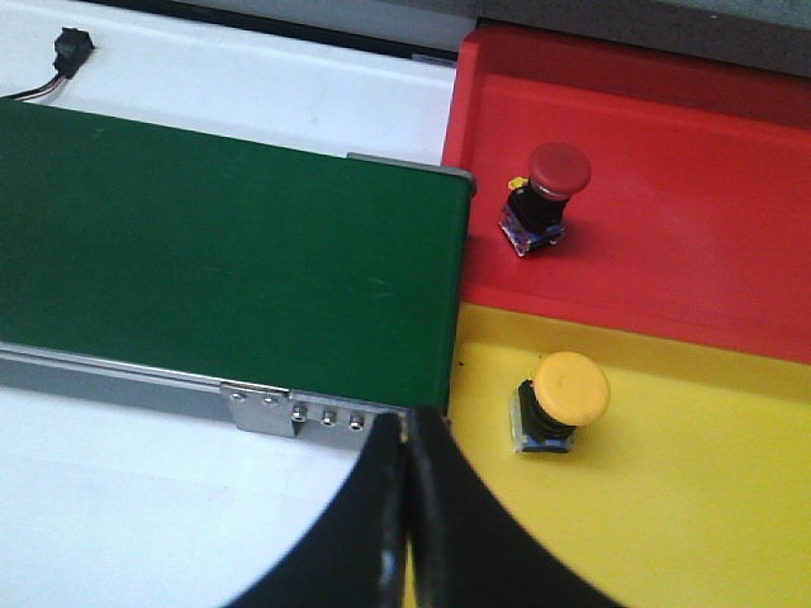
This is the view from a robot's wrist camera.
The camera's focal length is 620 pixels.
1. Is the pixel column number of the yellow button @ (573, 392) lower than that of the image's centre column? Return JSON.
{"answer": "no"}
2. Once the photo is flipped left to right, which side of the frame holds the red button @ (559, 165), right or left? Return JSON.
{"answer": "left"}
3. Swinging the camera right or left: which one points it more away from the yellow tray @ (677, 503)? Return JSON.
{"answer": "left"}
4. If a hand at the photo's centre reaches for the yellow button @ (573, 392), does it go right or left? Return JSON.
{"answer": "right"}
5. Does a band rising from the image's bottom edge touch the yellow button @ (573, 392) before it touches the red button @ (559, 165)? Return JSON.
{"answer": "yes"}
